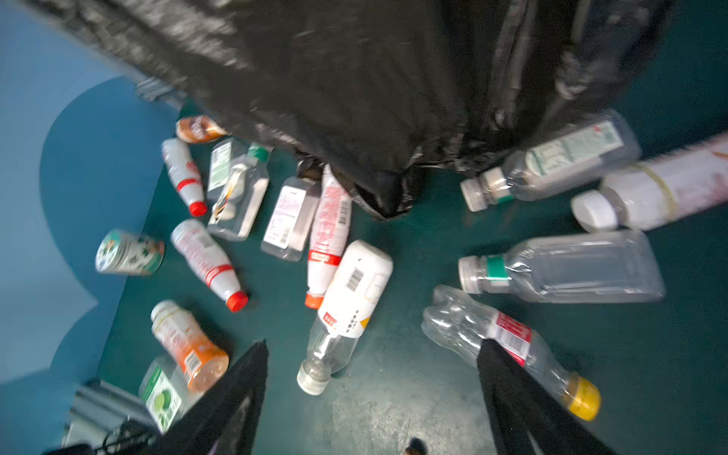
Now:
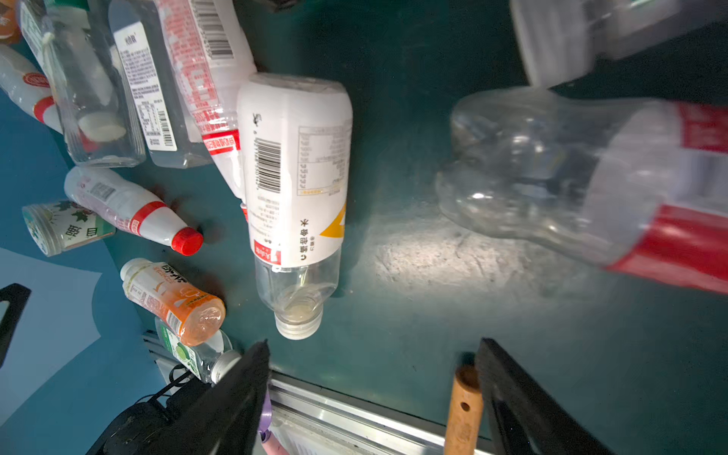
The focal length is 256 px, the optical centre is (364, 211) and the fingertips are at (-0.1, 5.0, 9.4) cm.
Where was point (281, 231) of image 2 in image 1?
[345, 312]
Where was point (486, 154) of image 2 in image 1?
[442, 306]
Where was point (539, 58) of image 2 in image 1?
[465, 282]
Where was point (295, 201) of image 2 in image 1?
[360, 299]
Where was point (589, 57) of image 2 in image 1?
[479, 288]
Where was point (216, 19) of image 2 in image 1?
[346, 210]
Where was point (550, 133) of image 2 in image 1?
[464, 307]
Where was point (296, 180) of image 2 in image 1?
[364, 290]
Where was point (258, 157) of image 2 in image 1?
[352, 274]
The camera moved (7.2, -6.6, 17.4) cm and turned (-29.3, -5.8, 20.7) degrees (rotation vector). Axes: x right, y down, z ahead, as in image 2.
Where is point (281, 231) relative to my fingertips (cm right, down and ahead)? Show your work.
In image 1: (345, 312)
Lens distortion: small
Without the rotation = (345, 312) rotated by (29.3, 5.8, -20.7) degrees = (383, 174)
Parallax in x = 383 - 281 = 102 px
Pixels from centre = 383 - 364 = 19 px
Depth = (focal length · move right - pixels from centre · move ahead) / parallax = (256 · 7.2 - 19 · 17.4) / 102 = (1843.2 - 330.6) / 102 = 1512.6 / 102 = 14.8 cm
Right of the camera = (x - centre x) · depth / focal length = (281 - 364) · 14.8 / 256 = -4.8 cm
Down from the camera = (y - centre y) · depth / focal length = (231 - 211) · 14.8 / 256 = 1.2 cm
From the fingertips = (right, down, depth) - fingertips = (-4.8, 1.2, 14.8) - (-0.1, 5.0, 9.4) = (-4.7, -3.8, 5.4) cm
Between the fingers? no
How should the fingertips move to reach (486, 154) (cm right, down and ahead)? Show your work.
In image 1: (442, 306)
Lens distortion: small, but non-square pixels can throw off triangulation
Estimated depth ≈ 10.3 cm
Right of the camera ≈ 4.9 cm
Down from the camera ≈ -2.1 cm
From the fingertips = (right, down, depth) - fingertips = (4.9, -2.1, 10.3) - (-0.1, 5.0, 9.4) = (5.0, -7.1, 0.9) cm
Between the fingers? no
